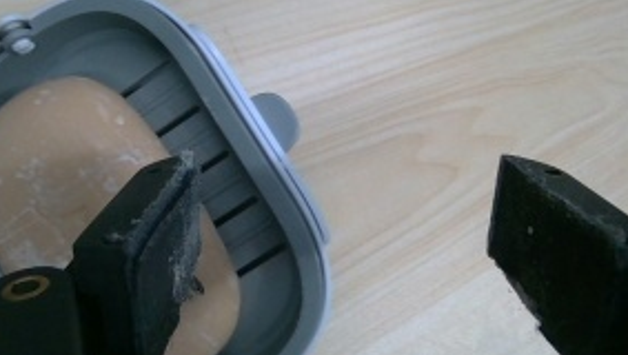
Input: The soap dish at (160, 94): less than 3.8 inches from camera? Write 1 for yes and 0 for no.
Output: 0
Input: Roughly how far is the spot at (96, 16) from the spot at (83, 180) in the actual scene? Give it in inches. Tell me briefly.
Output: Looks like 2.1 inches.
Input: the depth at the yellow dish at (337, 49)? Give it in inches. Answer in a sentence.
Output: This image doesn't seem to have a yellow dish in it.
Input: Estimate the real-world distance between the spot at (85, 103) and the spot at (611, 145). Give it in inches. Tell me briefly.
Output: About 10.7 inches.
